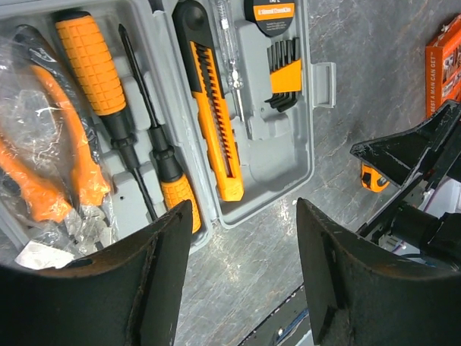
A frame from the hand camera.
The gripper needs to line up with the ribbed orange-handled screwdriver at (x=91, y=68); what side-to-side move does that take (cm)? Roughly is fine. left 8 centimetres
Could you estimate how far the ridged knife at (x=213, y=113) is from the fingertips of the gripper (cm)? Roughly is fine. roughly 10 centimetres
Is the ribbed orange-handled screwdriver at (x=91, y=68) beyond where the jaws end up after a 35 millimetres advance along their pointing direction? yes
